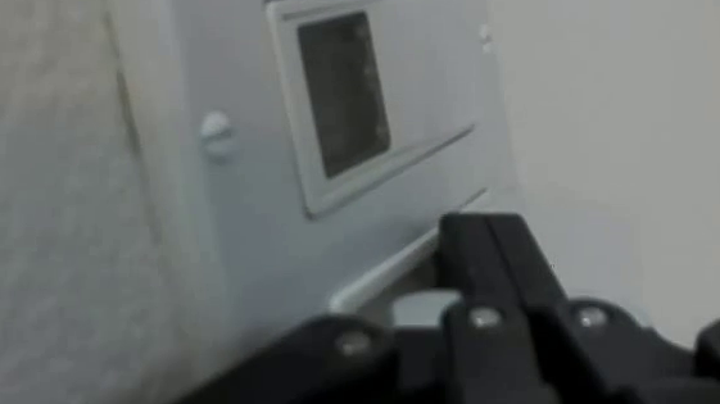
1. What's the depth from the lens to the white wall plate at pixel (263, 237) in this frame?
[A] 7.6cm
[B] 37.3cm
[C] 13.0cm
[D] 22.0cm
[C] 13.0cm
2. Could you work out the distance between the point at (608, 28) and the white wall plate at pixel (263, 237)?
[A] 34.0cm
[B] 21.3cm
[B] 21.3cm
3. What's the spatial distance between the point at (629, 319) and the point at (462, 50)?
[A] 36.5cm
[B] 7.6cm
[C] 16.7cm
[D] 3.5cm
[B] 7.6cm
